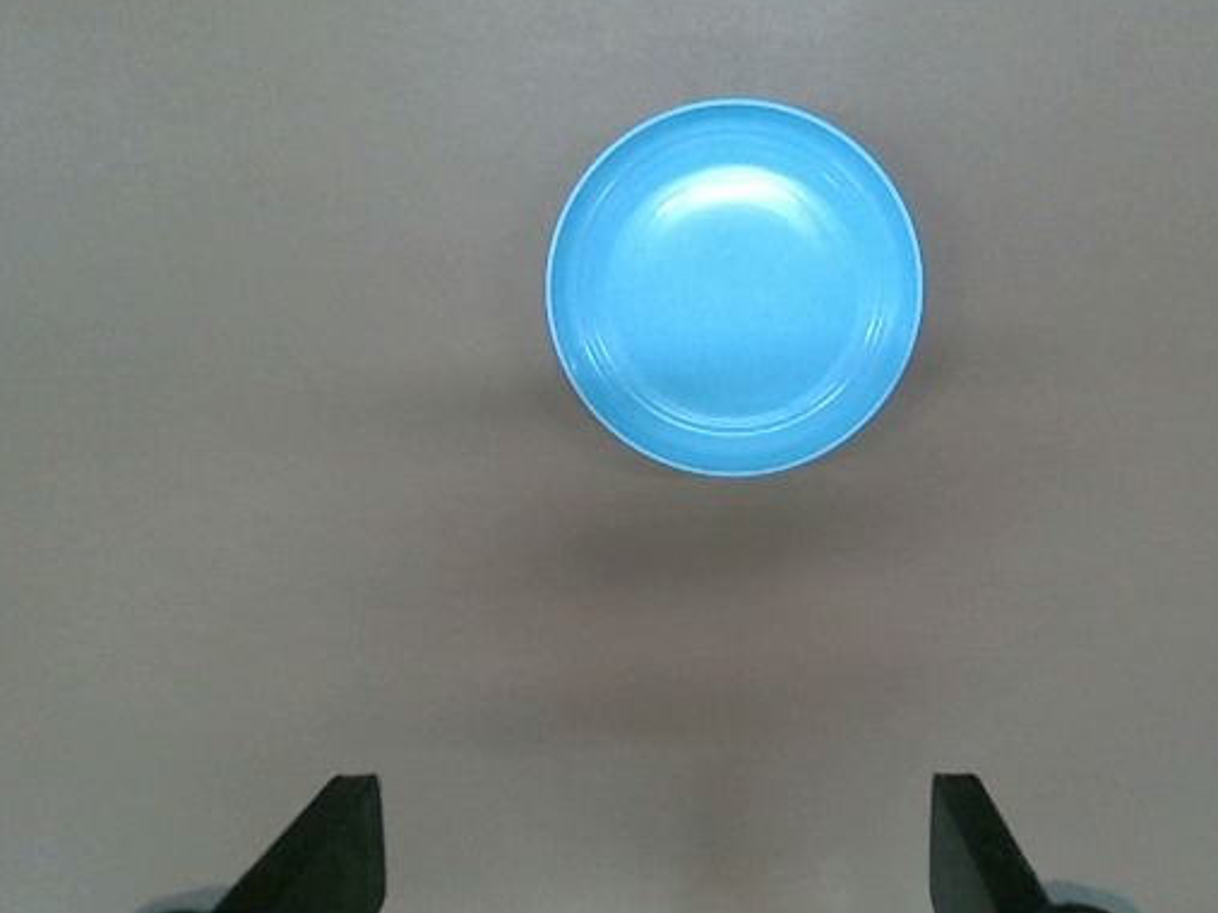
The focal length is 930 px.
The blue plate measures 195 mm across.
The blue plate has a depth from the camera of 504 mm.
